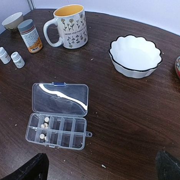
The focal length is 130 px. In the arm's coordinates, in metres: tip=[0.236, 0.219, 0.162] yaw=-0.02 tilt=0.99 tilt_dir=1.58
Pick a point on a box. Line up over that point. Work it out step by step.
Box: pixel (61, 99)
Spot straight below the gripper: (106, 165)
Error right in the image ≈ -0.091 m
Error up in the image ≈ 0.129 m
Image right, in the arm's axes = (cos(yaw), sin(yaw)) = (cos(-0.02), sin(-0.02)) = (1.000, -0.020)
Image up, in the arm's axes = (-sin(yaw), cos(yaw)) = (0.020, 1.000)
Move = error right × image right + error up × image up = -0.091 × (1.000, -0.020) + 0.129 × (0.020, 1.000) = (-0.088, 0.131) m
Goal = tip + move = (0.236, 0.219) + (-0.088, 0.131) = (0.148, 0.350) m
Distance to move = √((-0.088)² + 0.131²) = 0.158 m
Lined up already (within 0.02 m)? 0.158 ≥ 0.02, so no
